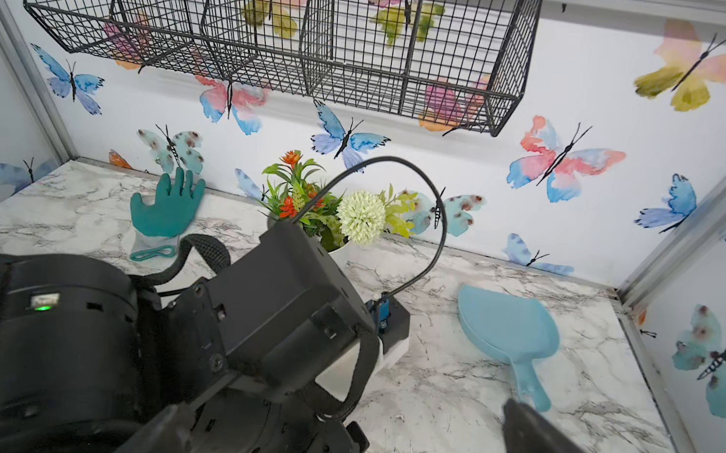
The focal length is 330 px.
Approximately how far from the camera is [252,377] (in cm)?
13.3

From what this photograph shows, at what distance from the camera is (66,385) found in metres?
0.09

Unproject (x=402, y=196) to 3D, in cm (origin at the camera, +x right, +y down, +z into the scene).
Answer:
(5.2, -3.7, 45.6)

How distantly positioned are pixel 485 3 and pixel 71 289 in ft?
1.53

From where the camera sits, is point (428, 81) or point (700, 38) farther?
point (700, 38)

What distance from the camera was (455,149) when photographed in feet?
1.81

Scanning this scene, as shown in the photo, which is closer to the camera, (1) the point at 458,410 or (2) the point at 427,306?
(1) the point at 458,410

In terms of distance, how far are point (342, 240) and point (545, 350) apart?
0.33 metres

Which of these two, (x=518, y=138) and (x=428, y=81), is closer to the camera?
(x=428, y=81)

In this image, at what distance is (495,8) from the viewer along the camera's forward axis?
0.40 m

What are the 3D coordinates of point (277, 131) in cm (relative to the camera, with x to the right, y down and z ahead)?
(-15.8, -16.1, 59.0)

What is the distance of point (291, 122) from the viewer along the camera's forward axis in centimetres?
57.5

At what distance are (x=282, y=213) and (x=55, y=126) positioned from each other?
2.065 feet

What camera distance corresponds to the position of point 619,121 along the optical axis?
486 mm

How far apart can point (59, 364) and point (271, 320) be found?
67 millimetres

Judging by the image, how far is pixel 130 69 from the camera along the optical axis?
1.867ft

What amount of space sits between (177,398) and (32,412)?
0.157ft

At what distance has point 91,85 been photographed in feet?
1.96

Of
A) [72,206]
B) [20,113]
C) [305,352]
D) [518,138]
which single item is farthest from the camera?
[20,113]

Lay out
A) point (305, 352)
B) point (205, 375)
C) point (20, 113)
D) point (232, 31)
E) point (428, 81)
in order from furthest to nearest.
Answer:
1. point (20, 113)
2. point (232, 31)
3. point (428, 81)
4. point (305, 352)
5. point (205, 375)

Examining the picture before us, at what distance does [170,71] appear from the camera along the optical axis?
55.9 centimetres

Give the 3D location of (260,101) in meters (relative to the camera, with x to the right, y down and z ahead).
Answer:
(-0.181, -0.202, 0.563)

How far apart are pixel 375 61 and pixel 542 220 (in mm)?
380
